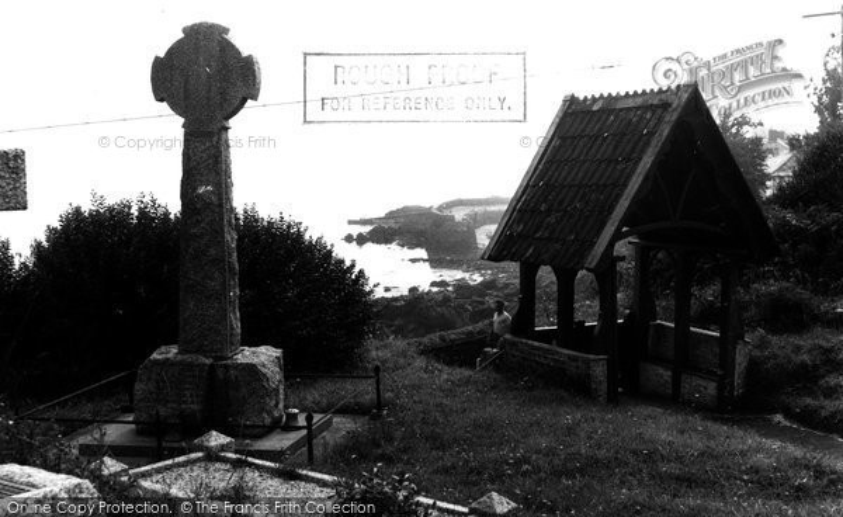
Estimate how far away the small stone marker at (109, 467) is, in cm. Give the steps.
Edge pixels: (89, 463), (129, 470)
Real size across the line of sight ≈ 29.1 cm
Apparent size = √((129 - 89)² + (470 - 463)²) = 41 px
Focal length ≈ 910 px
Distance from the camera = focal length × real size / apparent size = 910 × 29.1 / 41 = 645.9 cm
